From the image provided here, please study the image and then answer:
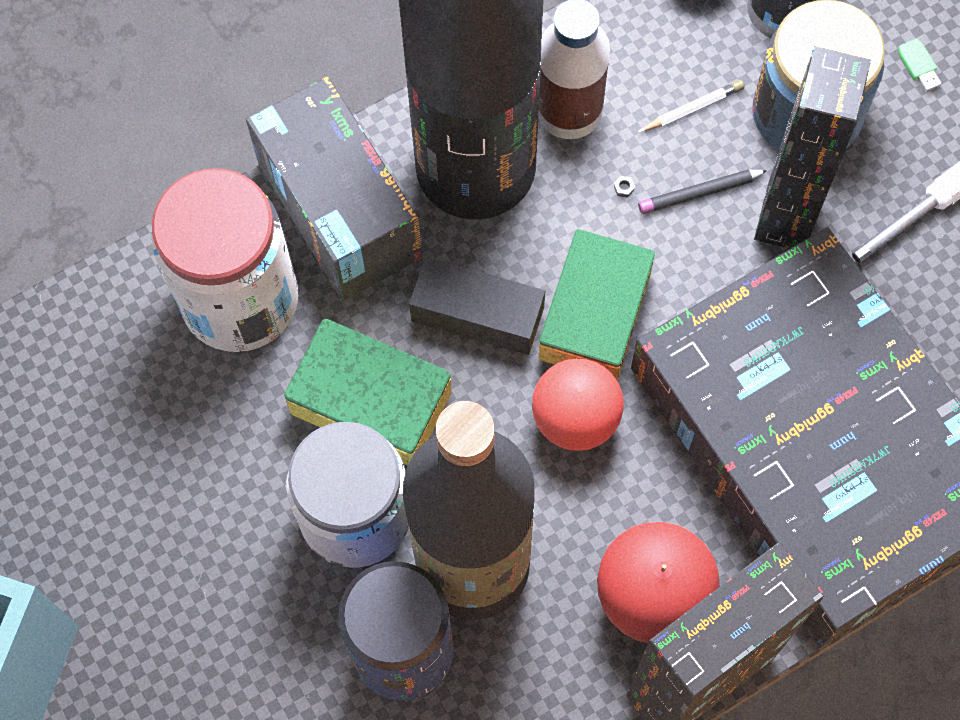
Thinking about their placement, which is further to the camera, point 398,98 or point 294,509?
point 398,98

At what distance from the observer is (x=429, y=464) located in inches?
38.68

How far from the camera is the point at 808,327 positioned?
118.4 cm

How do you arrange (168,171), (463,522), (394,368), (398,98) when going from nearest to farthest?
(463,522) → (394,368) → (398,98) → (168,171)

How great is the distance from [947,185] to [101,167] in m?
1.08

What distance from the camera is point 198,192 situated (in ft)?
3.74

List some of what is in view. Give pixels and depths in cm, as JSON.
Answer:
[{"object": "box", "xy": [816, 426], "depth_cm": 116.0}, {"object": "sponge", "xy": [368, 387], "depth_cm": 119.4}]

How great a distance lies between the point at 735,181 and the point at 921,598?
736 mm

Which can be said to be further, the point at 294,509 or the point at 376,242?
the point at 376,242

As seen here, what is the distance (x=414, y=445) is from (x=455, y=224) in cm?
18.4

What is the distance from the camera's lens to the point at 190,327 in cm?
123.2

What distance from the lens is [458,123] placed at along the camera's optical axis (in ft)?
3.74

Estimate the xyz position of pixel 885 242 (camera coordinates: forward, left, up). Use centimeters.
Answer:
(125.5, -28.7, 8.3)

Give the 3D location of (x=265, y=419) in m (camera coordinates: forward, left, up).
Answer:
(1.228, 0.148, -0.041)

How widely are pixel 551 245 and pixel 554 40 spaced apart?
0.15m

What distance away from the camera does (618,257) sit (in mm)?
1226

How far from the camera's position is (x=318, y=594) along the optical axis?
1.19 meters

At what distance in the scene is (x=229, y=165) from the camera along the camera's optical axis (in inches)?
79.66
